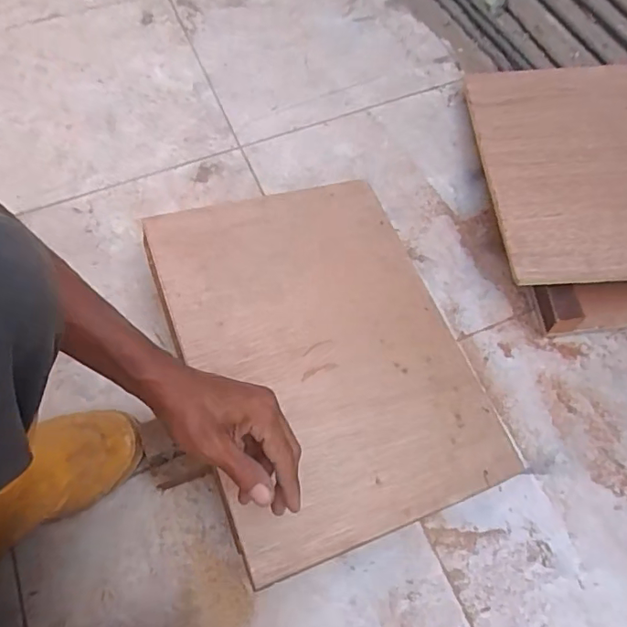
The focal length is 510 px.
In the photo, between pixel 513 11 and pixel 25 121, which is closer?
pixel 25 121

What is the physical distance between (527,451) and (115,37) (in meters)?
0.903

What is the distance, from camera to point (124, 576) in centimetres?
52.0

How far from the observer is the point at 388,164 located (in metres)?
0.760

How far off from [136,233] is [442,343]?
1.420 ft

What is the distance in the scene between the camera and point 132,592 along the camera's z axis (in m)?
0.512

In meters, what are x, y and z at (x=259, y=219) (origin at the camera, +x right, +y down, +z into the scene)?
(-0.064, -0.110, 0.603)

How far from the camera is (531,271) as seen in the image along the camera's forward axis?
593 millimetres

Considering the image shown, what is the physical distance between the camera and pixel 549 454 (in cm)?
58.1

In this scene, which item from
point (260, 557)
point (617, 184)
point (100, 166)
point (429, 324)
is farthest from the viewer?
point (100, 166)

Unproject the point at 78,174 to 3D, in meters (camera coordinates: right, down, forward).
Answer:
(-0.348, -0.206, 0.759)

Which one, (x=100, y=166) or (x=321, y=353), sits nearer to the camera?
(x=321, y=353)

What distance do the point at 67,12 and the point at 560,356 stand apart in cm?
98.6

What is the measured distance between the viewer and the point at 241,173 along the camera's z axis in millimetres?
758

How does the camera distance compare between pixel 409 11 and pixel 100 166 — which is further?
pixel 409 11

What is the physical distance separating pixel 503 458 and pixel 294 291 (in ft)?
0.914

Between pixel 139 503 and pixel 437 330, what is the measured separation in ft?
1.233

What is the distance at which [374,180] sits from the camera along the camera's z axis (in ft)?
2.433

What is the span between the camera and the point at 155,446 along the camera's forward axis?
0.535 metres

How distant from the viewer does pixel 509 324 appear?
0.653 meters

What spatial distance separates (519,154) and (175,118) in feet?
1.677

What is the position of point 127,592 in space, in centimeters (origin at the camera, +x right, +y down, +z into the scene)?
(-18.5, 27.8, 51.1)

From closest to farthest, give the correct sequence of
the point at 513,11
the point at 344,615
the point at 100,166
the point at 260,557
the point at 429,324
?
the point at 260,557
the point at 344,615
the point at 429,324
the point at 100,166
the point at 513,11
